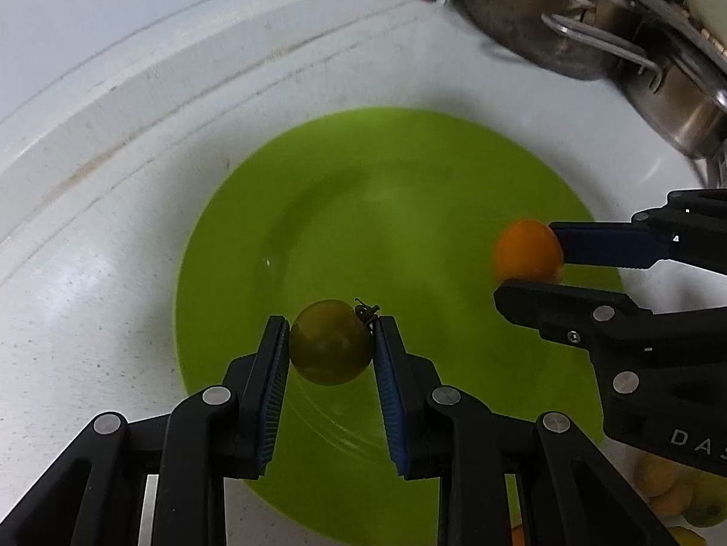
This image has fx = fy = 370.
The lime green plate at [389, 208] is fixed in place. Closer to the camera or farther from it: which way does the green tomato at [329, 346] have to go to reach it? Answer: farther
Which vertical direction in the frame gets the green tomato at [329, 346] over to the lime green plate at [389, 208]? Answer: up
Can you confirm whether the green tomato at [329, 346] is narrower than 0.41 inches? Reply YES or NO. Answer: NO.
